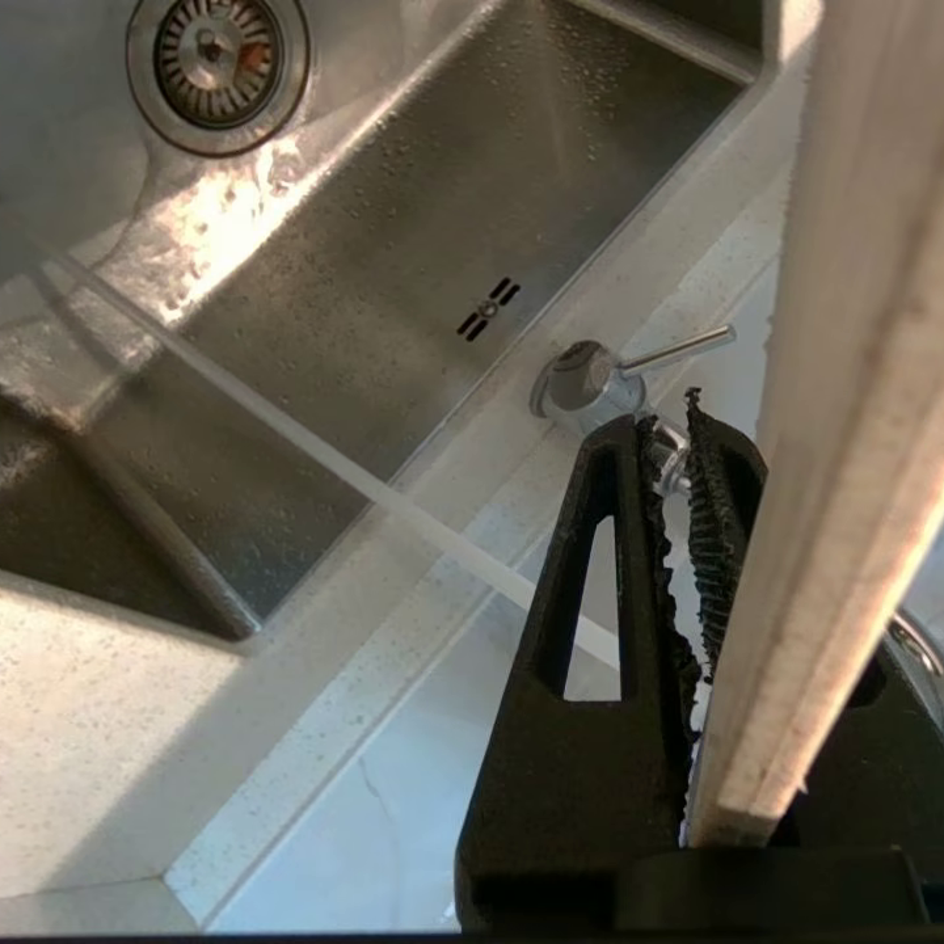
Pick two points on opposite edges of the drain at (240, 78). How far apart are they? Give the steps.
Actual span ≈ 10.8 cm
Edges: (130, 78), (304, 78)
Apparent span = 304 - 130 = 174 px
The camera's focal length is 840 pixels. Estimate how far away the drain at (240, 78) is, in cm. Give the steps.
Distance = focal length × actual span / apparent span = 840 × 10.8 / 174 = 52.1 cm
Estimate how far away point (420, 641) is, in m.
0.579
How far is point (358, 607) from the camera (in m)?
0.544
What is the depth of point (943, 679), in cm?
43.7
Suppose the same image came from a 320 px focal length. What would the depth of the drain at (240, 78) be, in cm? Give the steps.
Distance = focal length × actual span / apparent span = 320 × 10.8 / 174 = 19.9 cm
